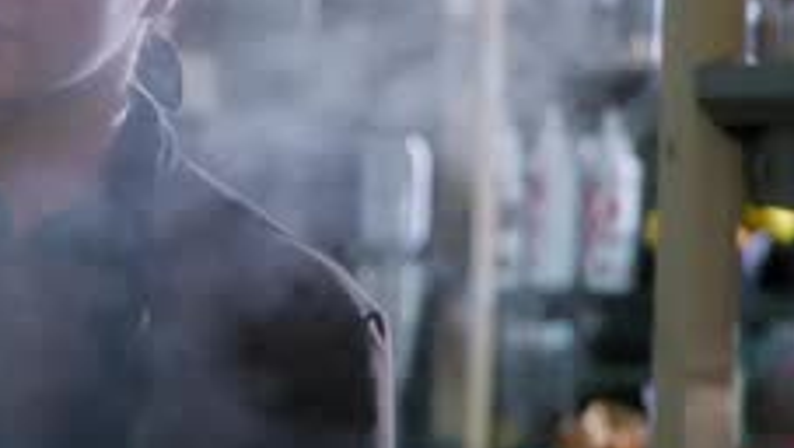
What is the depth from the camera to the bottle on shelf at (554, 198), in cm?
410.5
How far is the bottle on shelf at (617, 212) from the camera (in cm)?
410.5
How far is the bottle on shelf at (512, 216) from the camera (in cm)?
409.8
